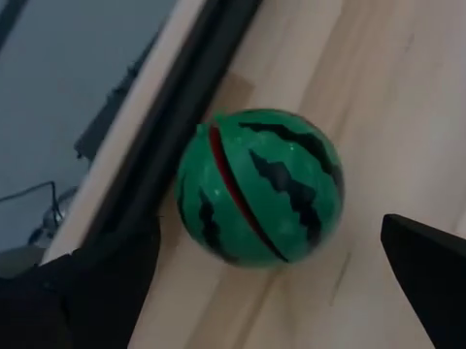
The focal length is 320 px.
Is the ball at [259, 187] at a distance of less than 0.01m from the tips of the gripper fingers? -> No
